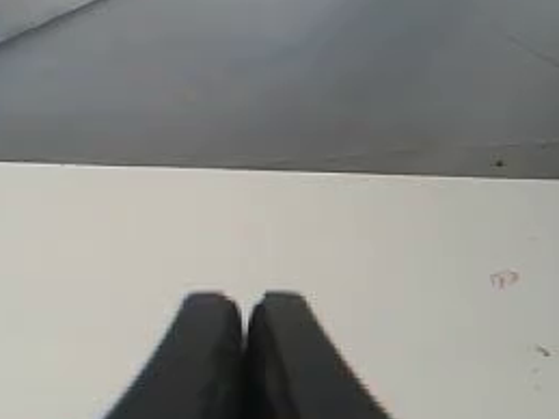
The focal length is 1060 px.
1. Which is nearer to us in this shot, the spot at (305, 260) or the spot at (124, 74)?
the spot at (305, 260)
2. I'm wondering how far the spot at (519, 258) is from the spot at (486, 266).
0.02 metres
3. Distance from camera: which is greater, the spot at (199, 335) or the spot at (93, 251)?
the spot at (93, 251)
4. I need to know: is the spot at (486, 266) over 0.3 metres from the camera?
yes
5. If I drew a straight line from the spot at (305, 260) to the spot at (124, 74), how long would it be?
0.44 metres
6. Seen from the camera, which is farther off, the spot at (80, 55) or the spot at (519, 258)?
the spot at (80, 55)
